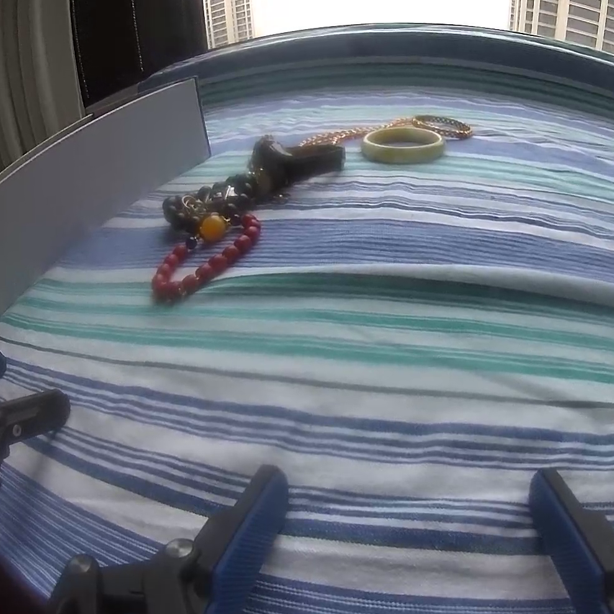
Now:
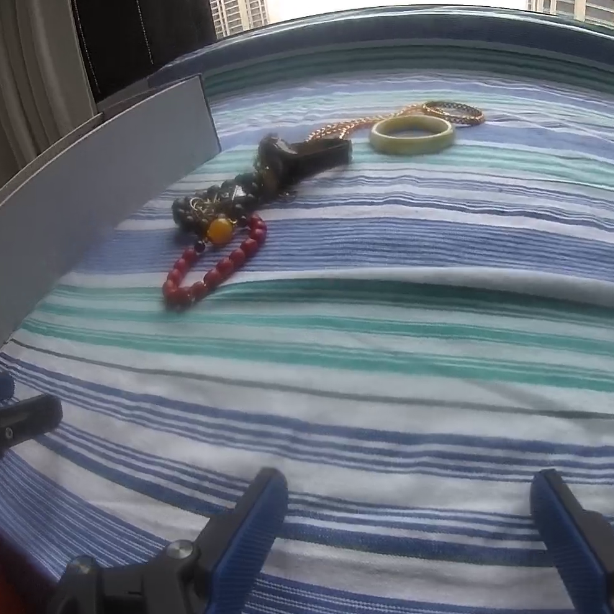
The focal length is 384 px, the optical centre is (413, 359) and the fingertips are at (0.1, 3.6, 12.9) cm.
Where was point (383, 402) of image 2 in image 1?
[387, 393]
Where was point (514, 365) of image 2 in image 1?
[517, 358]
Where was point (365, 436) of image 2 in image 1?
[371, 427]
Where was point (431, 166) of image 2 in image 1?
[423, 174]
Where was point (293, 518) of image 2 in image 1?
[297, 513]
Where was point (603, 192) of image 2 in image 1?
[591, 203]
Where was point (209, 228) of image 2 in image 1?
[201, 225]
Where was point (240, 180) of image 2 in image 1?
[233, 181]
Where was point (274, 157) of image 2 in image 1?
[269, 159]
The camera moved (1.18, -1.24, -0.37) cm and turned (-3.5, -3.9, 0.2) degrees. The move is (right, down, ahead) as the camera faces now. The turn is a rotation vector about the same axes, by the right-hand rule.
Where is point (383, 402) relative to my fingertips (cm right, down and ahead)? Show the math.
Match in image 1: (387, 393)
Lens distortion: small
With the camera's turn undone = (387, 393) rotated by (3.5, 3.9, -0.2) degrees = (413, 369)
Disparity in y = 369 - 402 = -33 px
Pixels from centre = 369 - 359 = 10 px
Depth = (focal length * move down - pixels from centre * move ahead) / disparity = (384 * (-1.24) - 10 * (-0.37)) / (-33) = (-476.16 - (-3.7)) / (-33) = -472.46 / (-33) = 14.3 cm
Right of the camera = (x - centre x) * depth / focal length = (383 - 413) * 14.3 / 384 = -1.1 cm
Down from the camera = (y - centre y) * depth / focal length = (402 - 359) * 14.3 / 384 = 1.6 cm
Offset = (right, down, depth) - fingertips = (-1.1, 1.6, 14.3) - (0.1, 3.6, 12.9) = (-1.2, -2.0, 1.4) cm
Between the fingers? no
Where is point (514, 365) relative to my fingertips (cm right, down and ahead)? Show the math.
Match in image 1: (517, 358)
Lens distortion: small
With the camera's turn undone = (517, 358) rotated by (3.5, 3.9, -0.2) degrees = (546, 334)
Disparity in x = 546 - 514 = 32 px
Pixels from centre = 546 - 413 = 133 px
Depth = (focal length * move right - pixels from centre * move ahead) / disparity = (384 * 1.18 - 133 * (-0.37)) / 32 = (453.12 - (-49.21)) / 32 = 502.33 / 32 = 15.7 cm
Right of the camera = (x - centre x) * depth / focal length = (514 - 413) * 15.7 / 384 = 4.1 cm
Down from the camera = (y - centre y) * depth / focal length = (365 - 359) * 15.7 / 384 = 0.2 cm
Offset = (right, down, depth) - fingertips = (4.1, 0.2, 15.7) - (0.1, 3.6, 12.9) = (4.0, -3.4, 2.8) cm
Between the fingers? no
